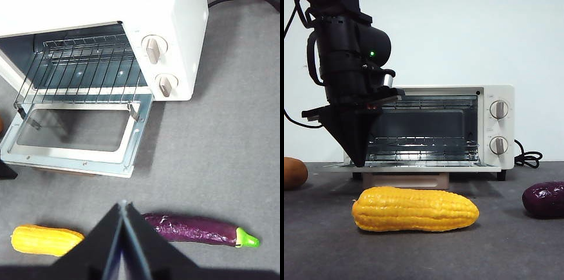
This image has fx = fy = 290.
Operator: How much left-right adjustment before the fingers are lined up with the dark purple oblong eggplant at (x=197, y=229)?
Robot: 9.6 centimetres right
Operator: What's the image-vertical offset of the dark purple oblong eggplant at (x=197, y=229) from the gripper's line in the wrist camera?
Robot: 16.0 centimetres down
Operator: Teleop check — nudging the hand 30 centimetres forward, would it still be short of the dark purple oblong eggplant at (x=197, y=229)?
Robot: nope
